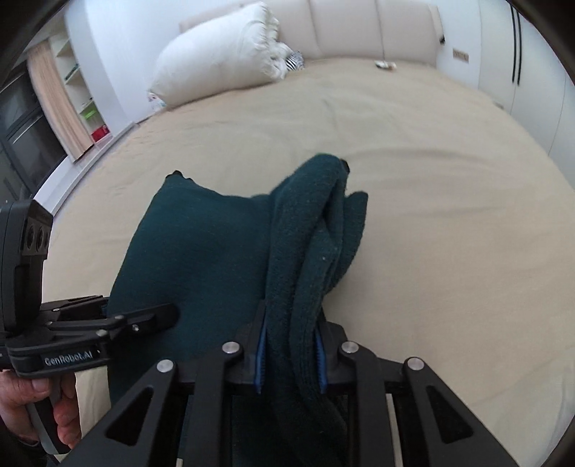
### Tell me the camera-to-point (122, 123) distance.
51 inches

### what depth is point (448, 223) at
8 inches

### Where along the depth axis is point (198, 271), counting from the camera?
5 inches

